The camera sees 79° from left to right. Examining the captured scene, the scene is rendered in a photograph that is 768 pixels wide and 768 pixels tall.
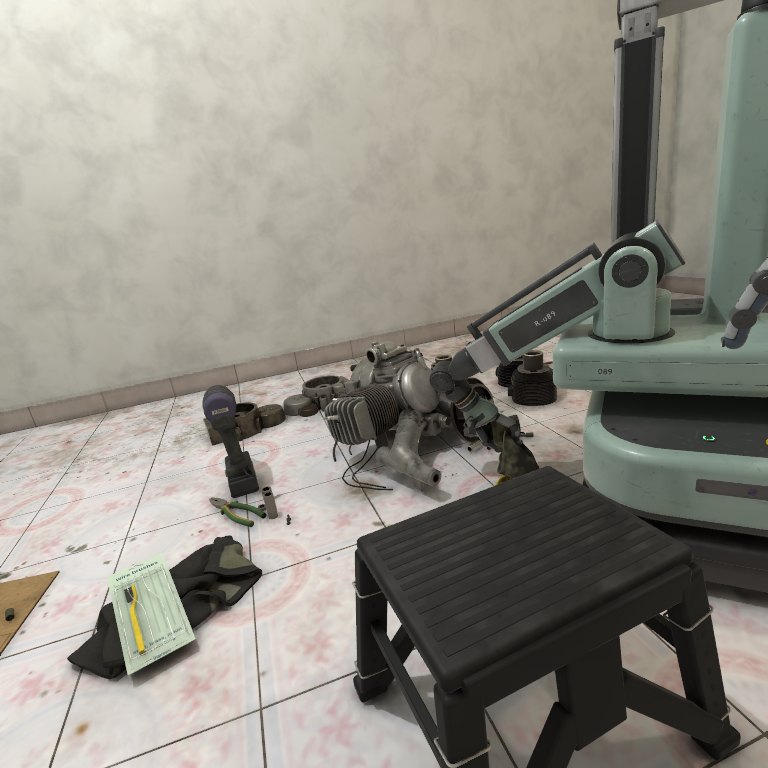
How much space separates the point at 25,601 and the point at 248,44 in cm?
214.5

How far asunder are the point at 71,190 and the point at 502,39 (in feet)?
6.89

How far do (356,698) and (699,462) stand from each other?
2.067 ft

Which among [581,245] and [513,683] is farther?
[581,245]

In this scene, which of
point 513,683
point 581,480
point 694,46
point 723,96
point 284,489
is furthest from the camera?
point 694,46

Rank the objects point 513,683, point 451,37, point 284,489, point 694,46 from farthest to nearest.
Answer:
point 694,46
point 451,37
point 284,489
point 513,683

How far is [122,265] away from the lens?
2.06 meters

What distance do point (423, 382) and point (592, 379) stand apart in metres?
0.56

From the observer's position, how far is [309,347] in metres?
2.41

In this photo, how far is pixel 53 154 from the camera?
187.7 centimetres

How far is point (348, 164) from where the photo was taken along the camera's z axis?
222.8 centimetres

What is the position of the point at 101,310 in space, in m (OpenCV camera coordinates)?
(-1.256, -0.327, 2.079)

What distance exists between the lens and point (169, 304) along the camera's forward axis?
2156 mm

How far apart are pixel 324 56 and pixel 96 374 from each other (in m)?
1.76

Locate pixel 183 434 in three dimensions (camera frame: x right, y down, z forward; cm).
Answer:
(-77.0, 19.4, 179.5)

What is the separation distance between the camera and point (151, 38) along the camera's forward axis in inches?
73.69

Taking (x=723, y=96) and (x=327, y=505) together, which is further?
(x=327, y=505)

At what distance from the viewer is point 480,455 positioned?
1336 mm

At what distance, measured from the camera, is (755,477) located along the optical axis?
682 mm

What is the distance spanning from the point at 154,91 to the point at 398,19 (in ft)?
3.69

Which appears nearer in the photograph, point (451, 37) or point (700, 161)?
point (451, 37)

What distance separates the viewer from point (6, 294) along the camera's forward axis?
1956mm

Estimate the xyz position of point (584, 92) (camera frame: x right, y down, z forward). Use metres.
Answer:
(1.068, -1.553, 2.491)
